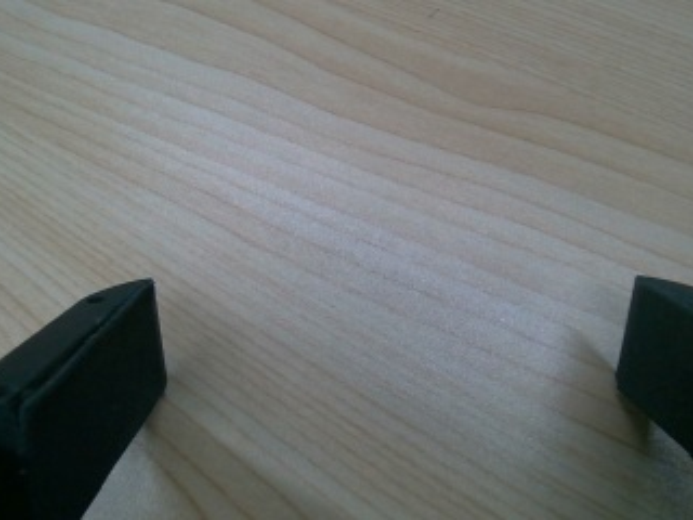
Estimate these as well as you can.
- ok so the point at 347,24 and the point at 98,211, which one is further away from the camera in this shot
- The point at 347,24.
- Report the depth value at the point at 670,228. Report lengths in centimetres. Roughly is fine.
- Approx. 12 centimetres.
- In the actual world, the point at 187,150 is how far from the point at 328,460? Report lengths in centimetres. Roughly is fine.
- Approx. 9 centimetres.
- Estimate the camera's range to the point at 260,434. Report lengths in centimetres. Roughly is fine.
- Approx. 9 centimetres.
